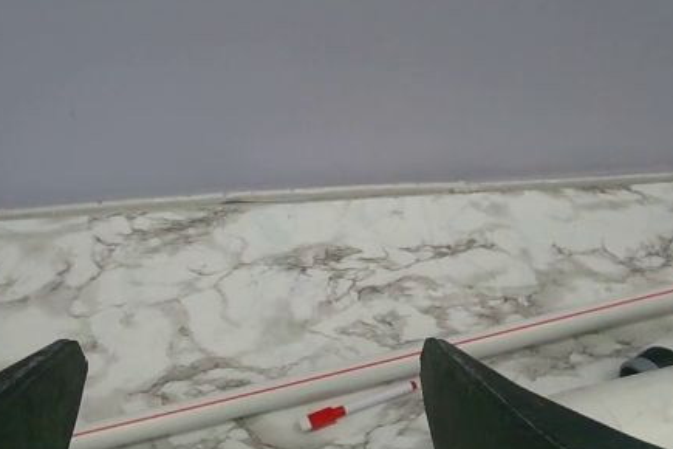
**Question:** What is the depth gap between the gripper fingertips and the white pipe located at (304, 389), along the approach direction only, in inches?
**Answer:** 8 in ahead.

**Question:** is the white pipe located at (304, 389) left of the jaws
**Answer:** Nope

